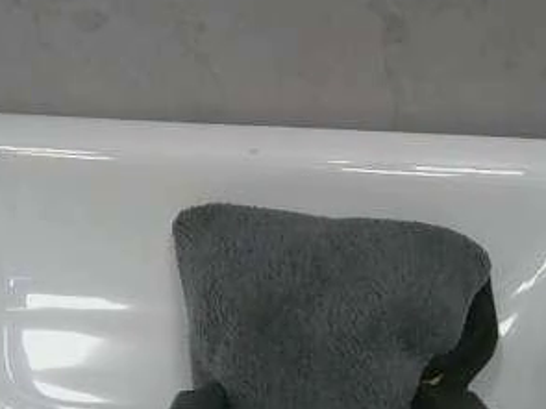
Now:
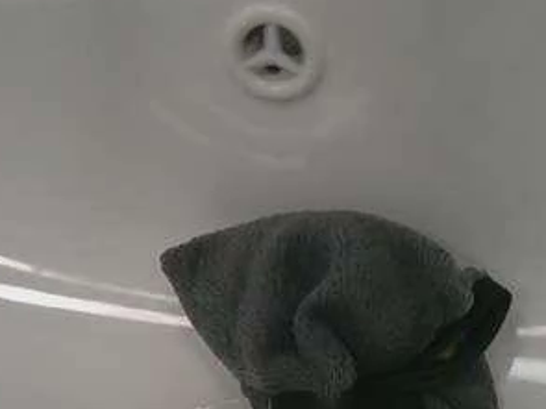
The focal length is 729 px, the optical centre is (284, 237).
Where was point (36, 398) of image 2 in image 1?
out of view
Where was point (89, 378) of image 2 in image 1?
out of view
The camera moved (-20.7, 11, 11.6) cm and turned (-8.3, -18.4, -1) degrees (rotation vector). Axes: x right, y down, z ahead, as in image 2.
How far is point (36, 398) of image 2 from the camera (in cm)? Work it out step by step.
Same point in image 1: out of view, so can't triangulate
Depth ≈ 25.5 cm
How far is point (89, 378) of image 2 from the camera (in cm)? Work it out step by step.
Same point in image 1: out of view, so can't triangulate
Depth ≈ 25.5 cm
